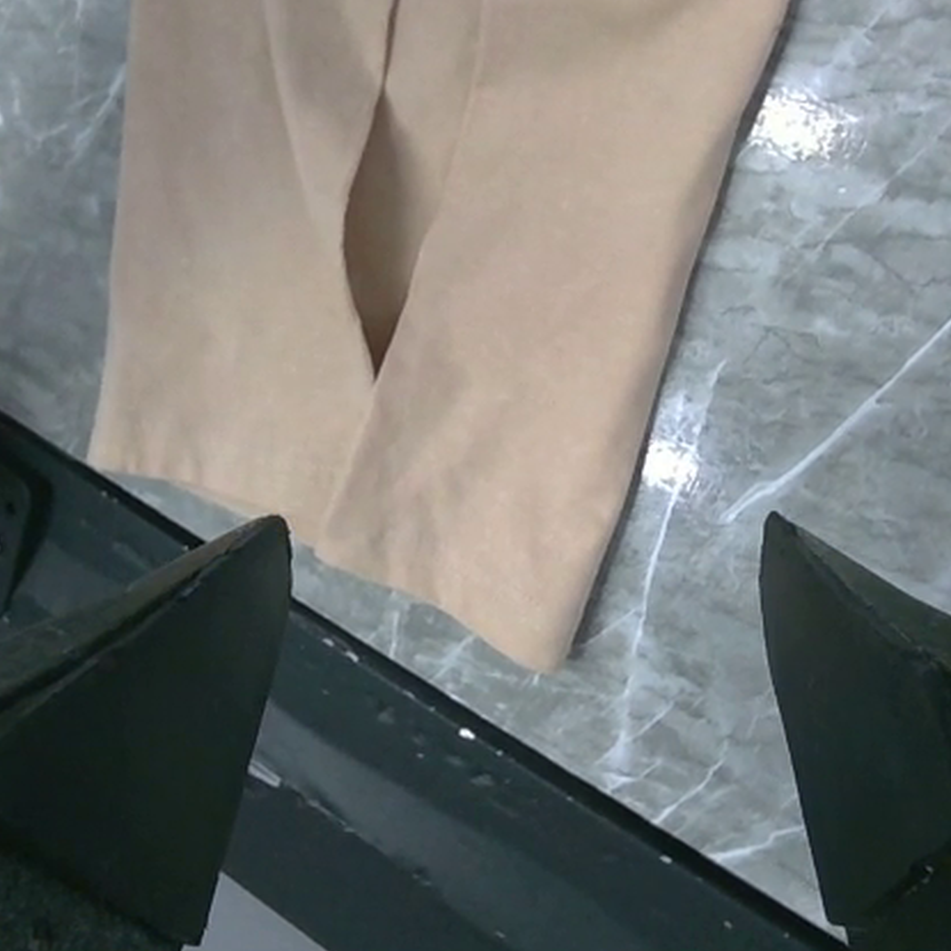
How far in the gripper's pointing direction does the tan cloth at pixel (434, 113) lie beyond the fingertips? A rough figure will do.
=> 19 cm.
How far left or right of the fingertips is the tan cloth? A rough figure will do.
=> Left 4 cm.
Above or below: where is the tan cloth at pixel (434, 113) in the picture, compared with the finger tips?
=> Above.
